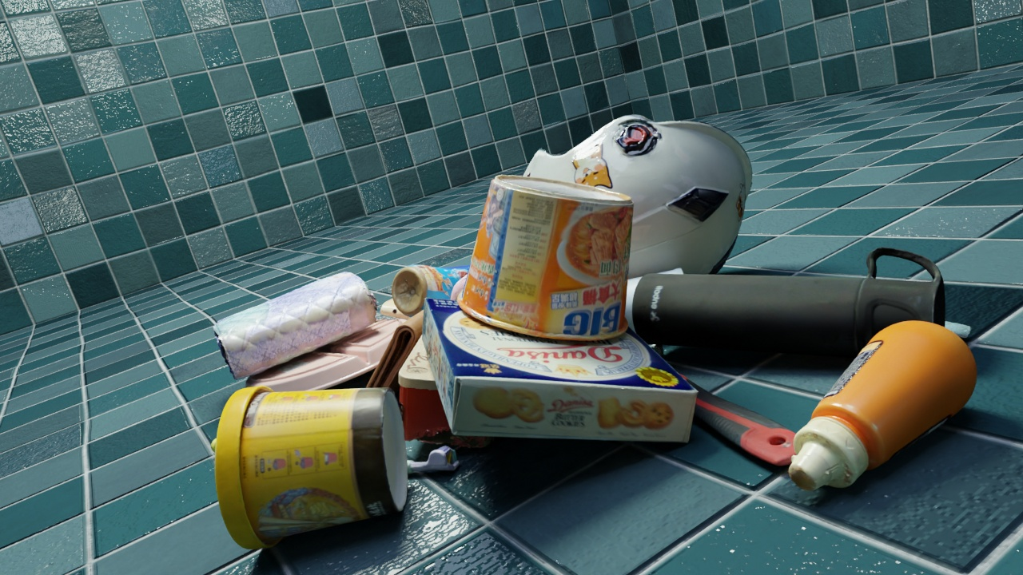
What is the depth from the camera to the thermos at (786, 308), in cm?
62.8
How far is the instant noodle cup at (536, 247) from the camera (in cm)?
62.5
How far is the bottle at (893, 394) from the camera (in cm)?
45.7
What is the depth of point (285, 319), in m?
0.905
